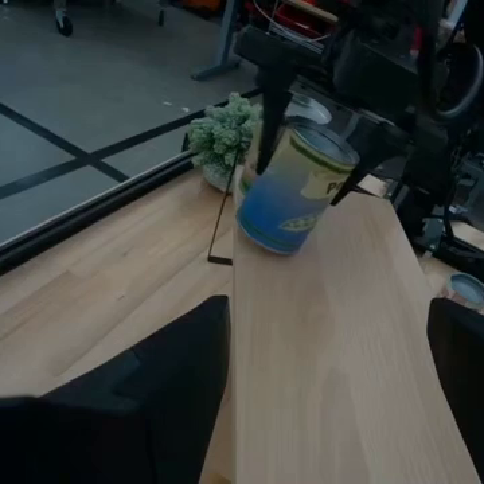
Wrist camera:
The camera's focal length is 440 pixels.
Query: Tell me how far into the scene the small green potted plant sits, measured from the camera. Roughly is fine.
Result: approx. 63 cm
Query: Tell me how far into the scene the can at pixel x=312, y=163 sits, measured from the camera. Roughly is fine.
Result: approx. 34 cm
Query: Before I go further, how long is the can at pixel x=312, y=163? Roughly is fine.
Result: approx. 11 cm
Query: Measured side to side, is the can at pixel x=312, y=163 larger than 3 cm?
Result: yes
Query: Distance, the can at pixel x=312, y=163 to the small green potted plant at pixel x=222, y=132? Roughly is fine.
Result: approx. 33 cm
